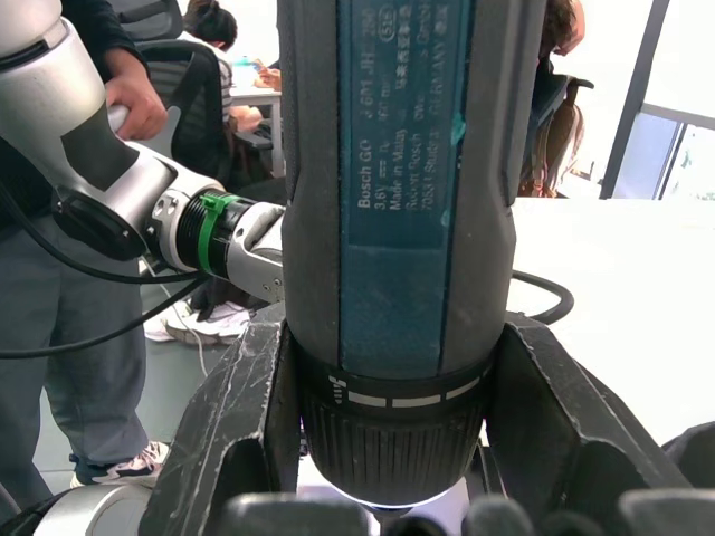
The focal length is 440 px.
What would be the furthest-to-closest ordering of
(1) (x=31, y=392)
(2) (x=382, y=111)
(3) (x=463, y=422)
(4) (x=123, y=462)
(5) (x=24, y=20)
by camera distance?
(4) (x=123, y=462)
(1) (x=31, y=392)
(5) (x=24, y=20)
(3) (x=463, y=422)
(2) (x=382, y=111)

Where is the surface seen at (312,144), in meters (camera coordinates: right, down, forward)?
(-0.006, -0.017, 0.061)

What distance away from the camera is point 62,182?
25.9 cm

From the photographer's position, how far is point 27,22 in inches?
8.53

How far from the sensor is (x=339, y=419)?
76mm

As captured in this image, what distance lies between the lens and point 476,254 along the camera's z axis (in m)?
0.062

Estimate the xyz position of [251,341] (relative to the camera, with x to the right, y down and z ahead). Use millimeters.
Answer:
(-17, 13, 71)

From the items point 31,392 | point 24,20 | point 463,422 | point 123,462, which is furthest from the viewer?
point 123,462

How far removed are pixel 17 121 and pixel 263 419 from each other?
0.267m

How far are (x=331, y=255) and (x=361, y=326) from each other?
1.2cm

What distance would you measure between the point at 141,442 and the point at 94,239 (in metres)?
0.845

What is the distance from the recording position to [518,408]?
7.1 centimetres

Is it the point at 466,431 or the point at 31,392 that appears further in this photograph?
the point at 31,392

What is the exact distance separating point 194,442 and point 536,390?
0.163ft

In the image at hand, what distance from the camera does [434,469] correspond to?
0.267 feet

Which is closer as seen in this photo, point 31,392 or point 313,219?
point 313,219

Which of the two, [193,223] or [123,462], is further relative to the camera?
[123,462]

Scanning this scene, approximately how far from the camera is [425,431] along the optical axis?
2.92 inches

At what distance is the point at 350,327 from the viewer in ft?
0.216

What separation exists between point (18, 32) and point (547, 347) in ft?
0.916

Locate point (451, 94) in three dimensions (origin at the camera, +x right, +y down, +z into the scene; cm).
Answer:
(1.2, -2.2, 5.6)

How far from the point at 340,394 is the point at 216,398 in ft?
0.067

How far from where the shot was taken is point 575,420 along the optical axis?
5.8 cm
